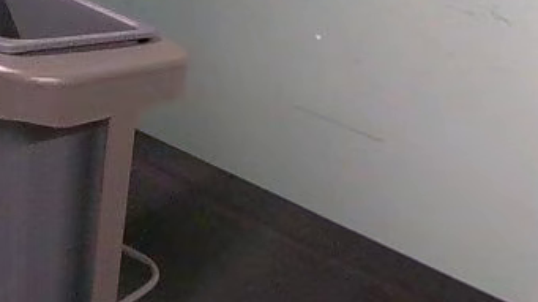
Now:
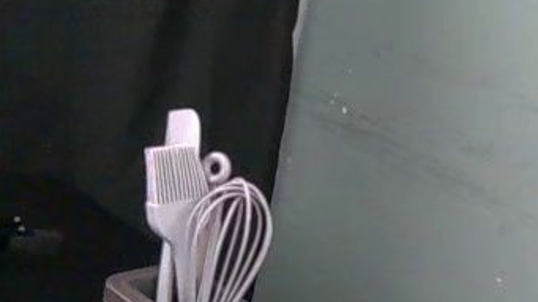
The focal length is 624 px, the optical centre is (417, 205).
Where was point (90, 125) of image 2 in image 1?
out of view
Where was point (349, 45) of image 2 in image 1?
out of view
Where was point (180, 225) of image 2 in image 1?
out of view
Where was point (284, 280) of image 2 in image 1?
hidden
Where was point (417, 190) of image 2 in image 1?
out of view
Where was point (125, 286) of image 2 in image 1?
out of view
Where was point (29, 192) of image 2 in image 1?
out of view
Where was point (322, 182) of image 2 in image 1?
out of view
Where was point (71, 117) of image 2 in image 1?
out of view
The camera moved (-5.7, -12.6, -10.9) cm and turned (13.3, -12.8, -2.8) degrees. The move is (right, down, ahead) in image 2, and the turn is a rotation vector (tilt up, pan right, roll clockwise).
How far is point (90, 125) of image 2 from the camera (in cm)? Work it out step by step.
Match in image 1: out of view, so can't triangulate
Depth by eye: about 87.5 cm
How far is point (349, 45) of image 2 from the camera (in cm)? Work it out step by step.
Match in image 1: out of view, so can't triangulate
Depth by eye: about 94.2 cm
